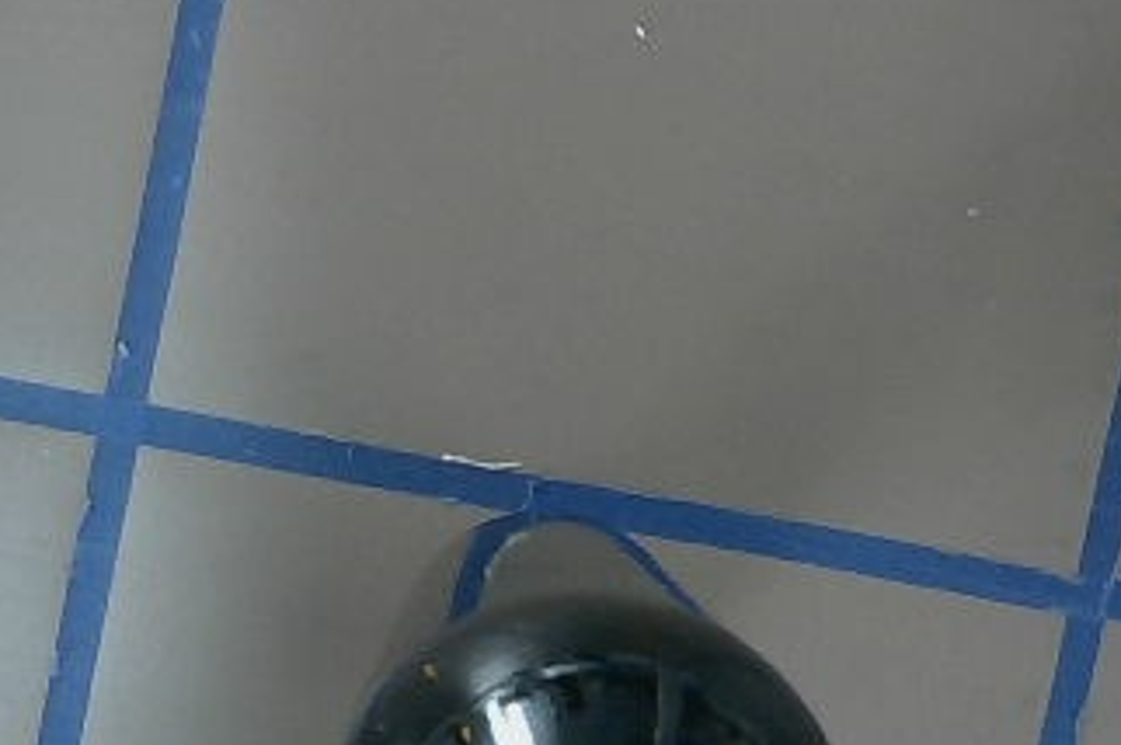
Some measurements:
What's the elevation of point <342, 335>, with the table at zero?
0.000 m
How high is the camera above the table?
0.385 m
